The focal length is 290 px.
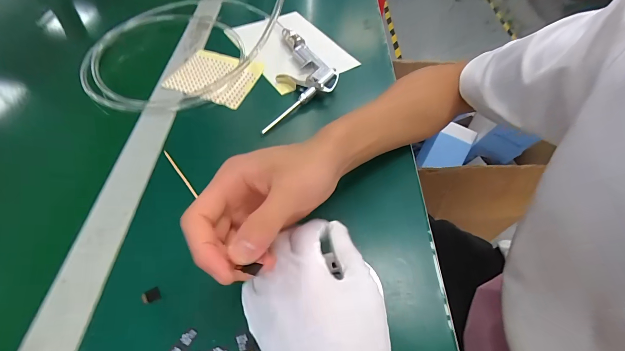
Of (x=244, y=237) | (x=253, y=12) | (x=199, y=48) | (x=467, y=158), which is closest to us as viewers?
(x=244, y=237)

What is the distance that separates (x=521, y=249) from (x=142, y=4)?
5.838 ft

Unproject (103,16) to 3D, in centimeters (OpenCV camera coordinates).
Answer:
(-97.0, -73.3, 135.3)

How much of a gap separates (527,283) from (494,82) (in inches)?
8.53

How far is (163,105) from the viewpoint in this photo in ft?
1.23

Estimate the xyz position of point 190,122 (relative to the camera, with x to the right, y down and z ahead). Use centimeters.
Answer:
(-15.6, -6.8, 37.2)

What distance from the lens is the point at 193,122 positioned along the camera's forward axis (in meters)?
0.37

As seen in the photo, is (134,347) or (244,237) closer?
(244,237)

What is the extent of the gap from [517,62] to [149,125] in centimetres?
41.3

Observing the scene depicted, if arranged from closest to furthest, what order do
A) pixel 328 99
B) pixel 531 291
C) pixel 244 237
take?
pixel 244 237, pixel 531 291, pixel 328 99

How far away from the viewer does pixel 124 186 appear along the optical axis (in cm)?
29.7

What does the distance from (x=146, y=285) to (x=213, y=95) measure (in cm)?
25.2

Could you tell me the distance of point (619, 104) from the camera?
0.785 feet

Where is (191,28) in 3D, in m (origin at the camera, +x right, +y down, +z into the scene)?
(-0.203, -0.246, 0.494)

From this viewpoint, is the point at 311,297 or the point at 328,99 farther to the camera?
the point at 328,99

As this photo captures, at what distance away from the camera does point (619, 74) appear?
238 millimetres

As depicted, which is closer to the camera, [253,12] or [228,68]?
[228,68]

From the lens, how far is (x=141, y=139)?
13.41 inches

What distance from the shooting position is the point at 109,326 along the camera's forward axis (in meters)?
0.23

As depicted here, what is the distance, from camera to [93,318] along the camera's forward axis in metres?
0.23

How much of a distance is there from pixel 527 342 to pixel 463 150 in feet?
2.40

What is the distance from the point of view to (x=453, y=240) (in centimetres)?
49.8

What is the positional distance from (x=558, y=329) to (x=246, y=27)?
1.900 ft
